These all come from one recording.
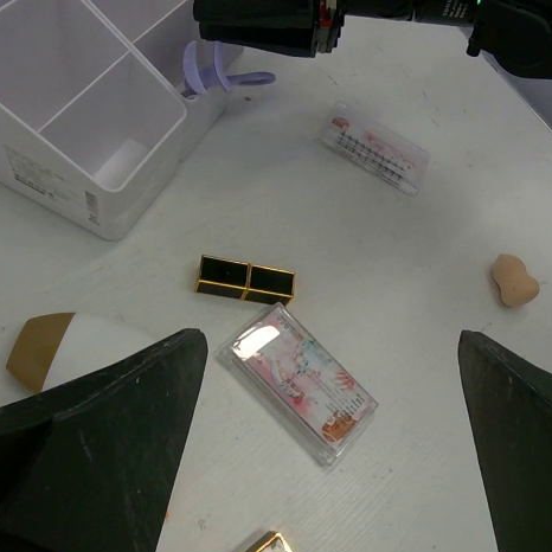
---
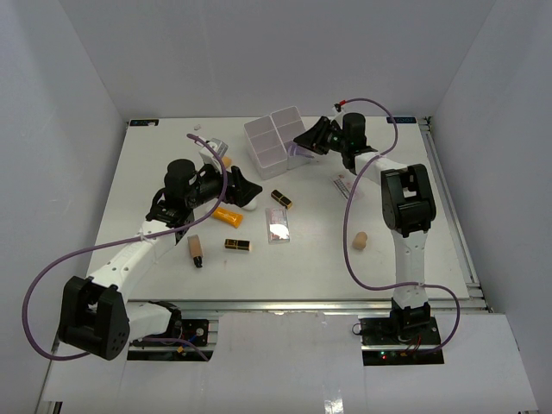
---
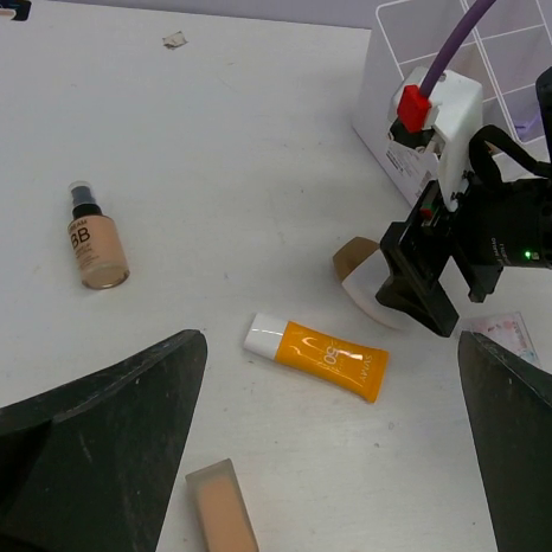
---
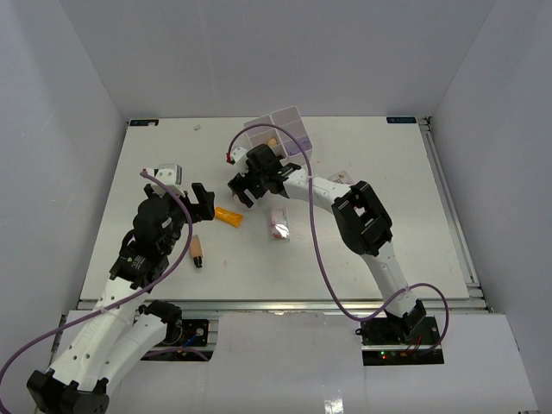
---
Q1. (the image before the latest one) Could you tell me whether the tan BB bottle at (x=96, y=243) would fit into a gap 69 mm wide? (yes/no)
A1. Yes.

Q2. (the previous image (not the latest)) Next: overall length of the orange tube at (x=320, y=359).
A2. In the real world, the longest dimension of the orange tube at (x=320, y=359) is about 117 mm.

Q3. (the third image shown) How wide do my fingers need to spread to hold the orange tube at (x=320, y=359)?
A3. To grasp the orange tube at (x=320, y=359), the gripper must open about 35 mm.

